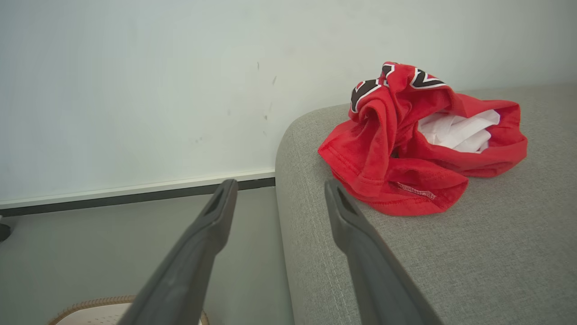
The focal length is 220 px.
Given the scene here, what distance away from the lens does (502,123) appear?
240 mm

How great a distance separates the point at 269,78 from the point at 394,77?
13.93 inches

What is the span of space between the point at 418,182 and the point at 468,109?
9.5 centimetres

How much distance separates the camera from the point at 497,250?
6.97 inches

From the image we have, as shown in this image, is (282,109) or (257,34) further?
(282,109)

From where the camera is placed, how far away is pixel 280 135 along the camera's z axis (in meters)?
0.591

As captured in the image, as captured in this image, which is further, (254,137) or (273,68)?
(254,137)

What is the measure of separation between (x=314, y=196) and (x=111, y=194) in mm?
699

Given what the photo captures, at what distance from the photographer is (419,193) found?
21.8 centimetres

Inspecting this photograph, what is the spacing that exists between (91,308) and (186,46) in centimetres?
52.2

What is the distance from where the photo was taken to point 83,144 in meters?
0.549

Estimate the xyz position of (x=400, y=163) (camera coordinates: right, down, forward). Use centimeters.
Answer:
(11.1, -1.7, 21.6)

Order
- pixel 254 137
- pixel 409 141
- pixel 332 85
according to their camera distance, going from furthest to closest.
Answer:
pixel 254 137 > pixel 332 85 > pixel 409 141

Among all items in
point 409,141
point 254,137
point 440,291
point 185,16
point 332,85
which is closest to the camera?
point 440,291

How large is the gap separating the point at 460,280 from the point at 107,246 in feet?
2.596

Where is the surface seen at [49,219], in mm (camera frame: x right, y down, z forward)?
(-786, 131, 670)

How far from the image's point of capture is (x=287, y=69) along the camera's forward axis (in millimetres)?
481

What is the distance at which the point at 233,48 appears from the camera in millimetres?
444

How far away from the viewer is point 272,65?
472mm

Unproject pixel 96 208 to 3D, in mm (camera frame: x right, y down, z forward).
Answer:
(-635, 95, 695)

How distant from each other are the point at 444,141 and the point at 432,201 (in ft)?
0.228

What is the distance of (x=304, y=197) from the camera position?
292mm

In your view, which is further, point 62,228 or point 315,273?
point 62,228
